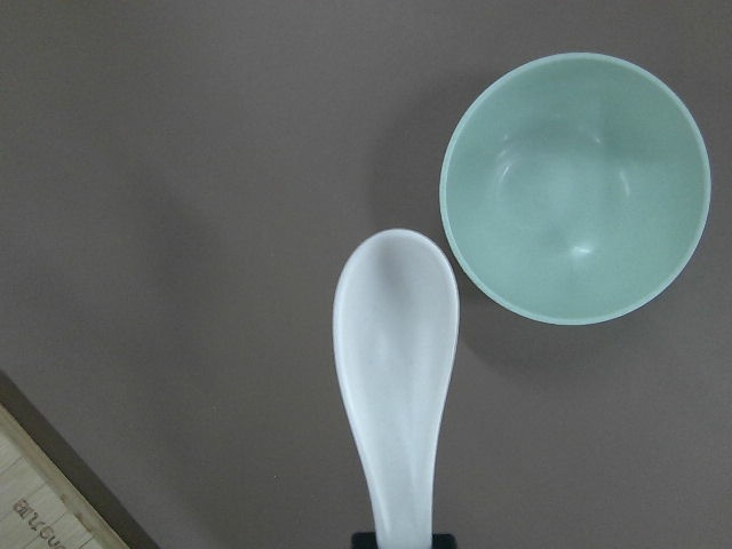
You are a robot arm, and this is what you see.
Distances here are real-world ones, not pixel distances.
How far is pixel column 8, row 396 located from pixel column 525, row 206?

approx. 13.4 inches

Tell me if pixel column 8, row 396 is nearer to the camera than 9 inches.

no

5.2 inches — is pixel column 609, row 61 closer than that to the camera?

no

What depth would a depth sensor at the camera report for pixel column 350, row 201?

approx. 12.5 inches

In this picture, how far from the camera is pixel column 440, row 28?

approx. 12.2 inches

What depth would a depth sensor at the camera report for pixel column 45, row 252?

approx. 12.9 inches

